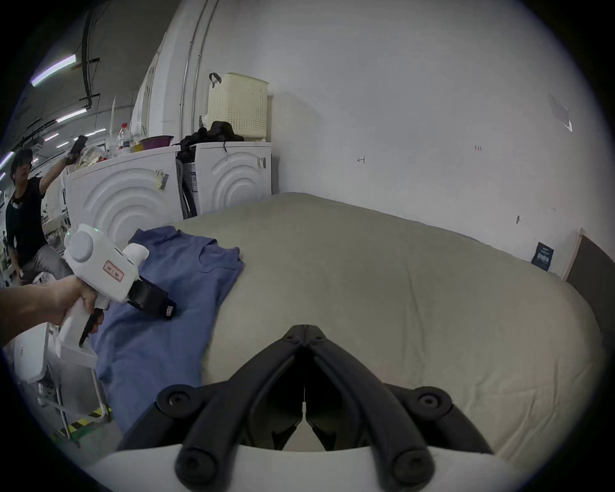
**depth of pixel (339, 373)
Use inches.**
~2.4 in

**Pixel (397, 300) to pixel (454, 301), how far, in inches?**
~5.7 in

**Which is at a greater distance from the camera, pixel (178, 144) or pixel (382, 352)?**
Pixel (178, 144)

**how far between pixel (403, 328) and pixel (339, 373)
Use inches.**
~9.9 in

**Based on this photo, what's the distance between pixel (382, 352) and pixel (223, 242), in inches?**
~18.6 in

